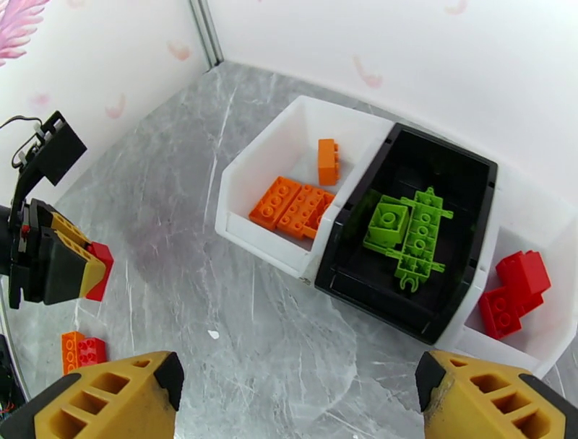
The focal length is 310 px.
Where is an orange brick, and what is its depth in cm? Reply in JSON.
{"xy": [328, 156], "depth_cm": 34.1}
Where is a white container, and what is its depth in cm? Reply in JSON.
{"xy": [528, 218], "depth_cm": 25.5}
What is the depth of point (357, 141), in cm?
34.0
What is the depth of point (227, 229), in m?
0.304
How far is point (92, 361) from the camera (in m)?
0.252
